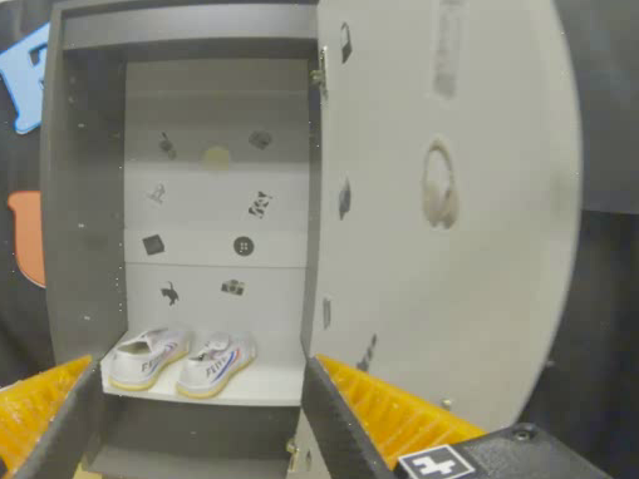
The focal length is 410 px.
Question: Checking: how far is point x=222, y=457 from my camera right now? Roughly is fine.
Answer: 61 centimetres

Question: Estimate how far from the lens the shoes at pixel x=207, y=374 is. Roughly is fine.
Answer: 54 centimetres

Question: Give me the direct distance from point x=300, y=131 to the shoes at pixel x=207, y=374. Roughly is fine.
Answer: 52 centimetres

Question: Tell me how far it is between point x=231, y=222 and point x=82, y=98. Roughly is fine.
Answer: 38 centimetres

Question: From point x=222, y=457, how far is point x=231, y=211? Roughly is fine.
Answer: 53 centimetres

